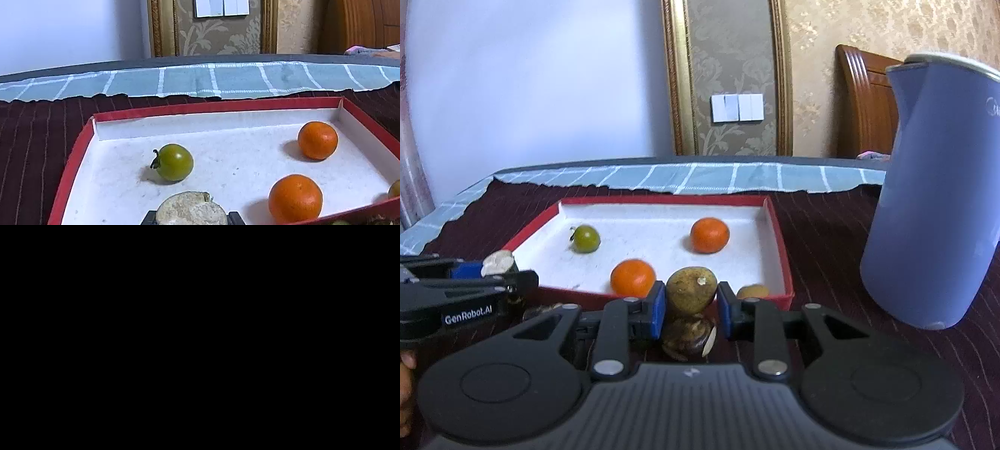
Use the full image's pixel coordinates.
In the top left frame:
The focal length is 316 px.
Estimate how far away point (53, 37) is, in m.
0.827
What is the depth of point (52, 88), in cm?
53.5
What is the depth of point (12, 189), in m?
0.288
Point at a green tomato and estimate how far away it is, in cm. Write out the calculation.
Pixel: (173, 161)
Opposite edges: (160, 177), (186, 148)
Span in pixels = sqrt((186 - 160)^2 + (177 - 148)^2) = 39 px
True span ≈ 3.5 cm
Distance = focal length * true span / span in pixels = 316 * 3.5 / 39 = 28.4 cm
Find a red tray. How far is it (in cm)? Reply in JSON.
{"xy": [69, 174], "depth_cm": 25.9}
